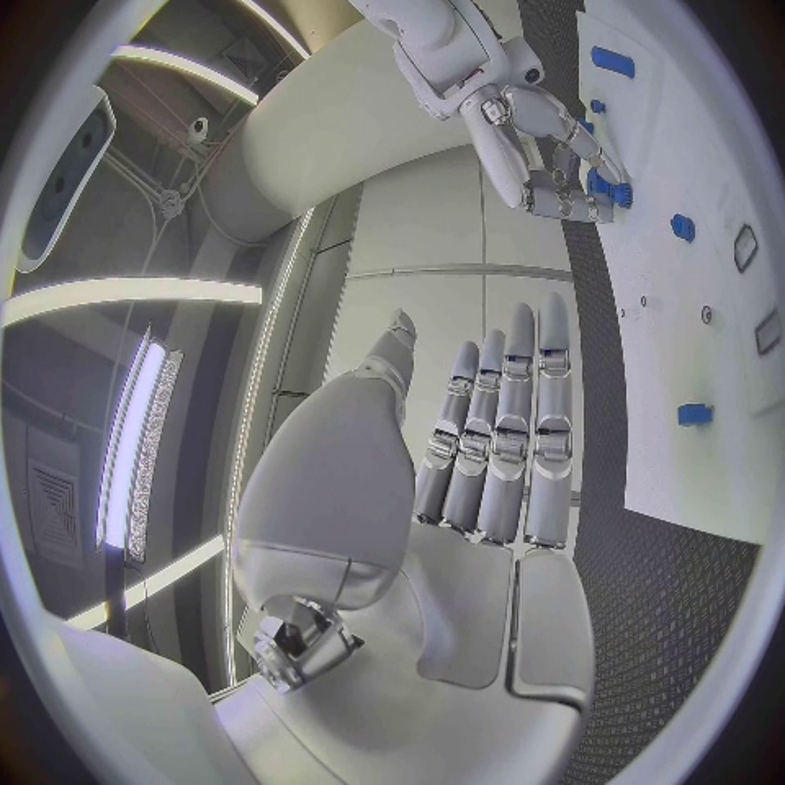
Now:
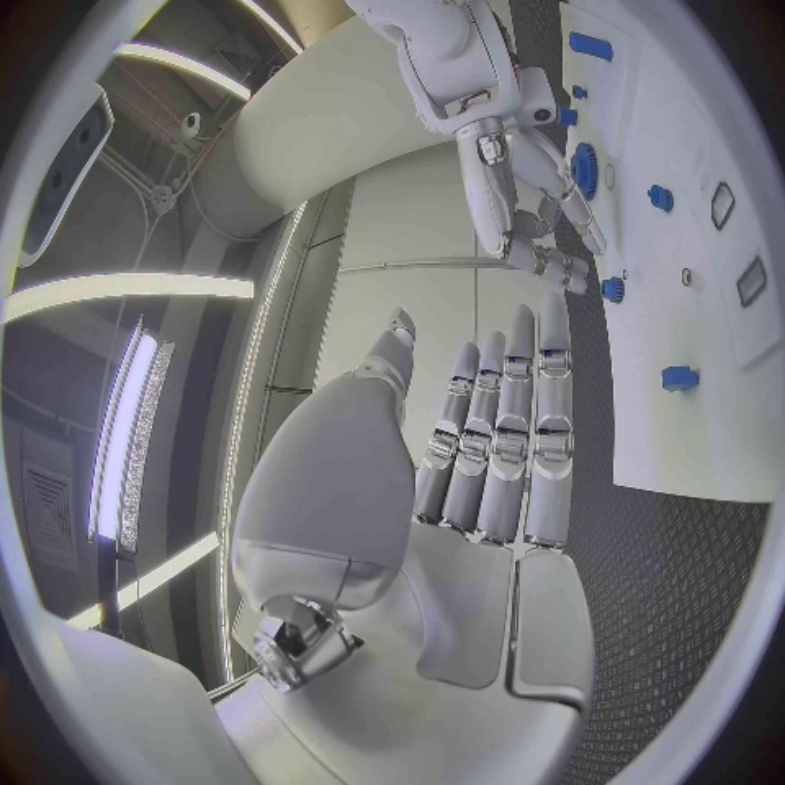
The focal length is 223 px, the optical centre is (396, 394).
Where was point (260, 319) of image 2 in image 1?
[268, 323]
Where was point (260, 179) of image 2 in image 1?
[268, 184]
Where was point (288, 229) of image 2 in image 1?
[296, 234]
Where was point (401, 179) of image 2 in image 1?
[409, 184]
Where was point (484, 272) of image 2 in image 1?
[492, 278]
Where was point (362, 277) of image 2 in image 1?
[370, 283]
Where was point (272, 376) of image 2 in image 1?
[279, 381]
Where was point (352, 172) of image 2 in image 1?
[360, 178]
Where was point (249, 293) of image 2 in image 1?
[257, 298]
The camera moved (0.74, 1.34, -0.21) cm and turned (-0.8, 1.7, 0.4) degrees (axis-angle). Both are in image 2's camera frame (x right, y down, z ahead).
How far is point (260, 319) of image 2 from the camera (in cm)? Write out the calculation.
Same point in image 1: (268, 323)
Lens distortion: too large to triangulate
Depth: about 132.6 cm
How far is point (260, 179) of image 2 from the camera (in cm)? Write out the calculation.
Same point in image 1: (268, 184)
Lens distortion: too large to triangulate
Depth: about 95.4 cm
